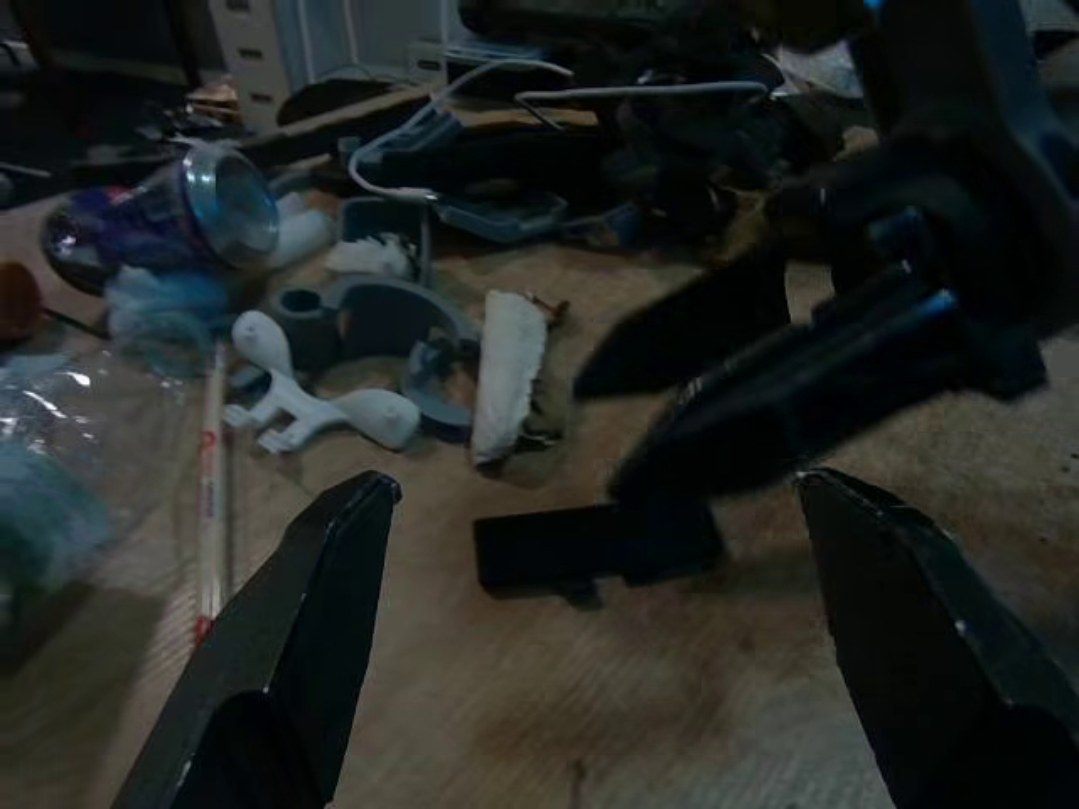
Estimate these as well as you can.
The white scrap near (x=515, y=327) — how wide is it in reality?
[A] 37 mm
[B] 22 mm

[B]

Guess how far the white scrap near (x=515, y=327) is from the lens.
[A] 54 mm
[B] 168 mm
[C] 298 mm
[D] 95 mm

[C]

